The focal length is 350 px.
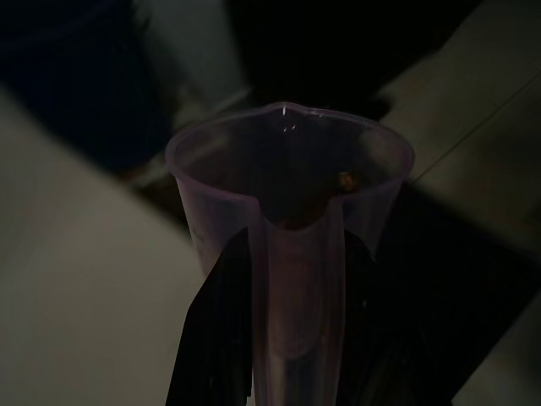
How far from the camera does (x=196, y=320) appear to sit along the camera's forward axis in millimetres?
68

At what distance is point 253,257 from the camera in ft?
0.27

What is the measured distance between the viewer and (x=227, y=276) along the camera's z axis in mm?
77

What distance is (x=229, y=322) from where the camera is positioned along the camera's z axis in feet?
0.22

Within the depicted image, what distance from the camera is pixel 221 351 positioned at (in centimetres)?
6.3

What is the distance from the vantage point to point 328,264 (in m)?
0.09

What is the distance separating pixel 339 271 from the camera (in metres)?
0.08

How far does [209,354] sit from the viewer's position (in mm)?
62
